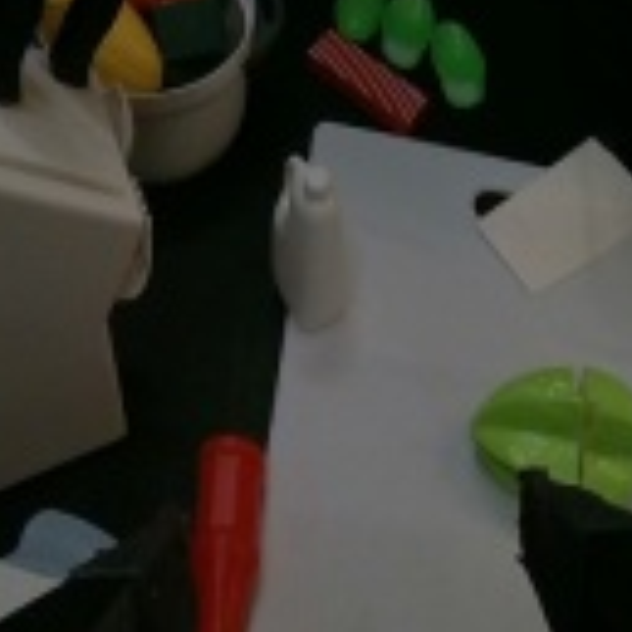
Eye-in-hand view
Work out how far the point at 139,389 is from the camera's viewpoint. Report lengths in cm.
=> approx. 36.8 cm
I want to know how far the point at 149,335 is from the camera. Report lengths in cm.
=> approx. 38.3 cm
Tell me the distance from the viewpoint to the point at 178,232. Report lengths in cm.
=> approx. 41.5 cm
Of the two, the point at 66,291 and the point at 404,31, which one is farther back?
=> the point at 404,31
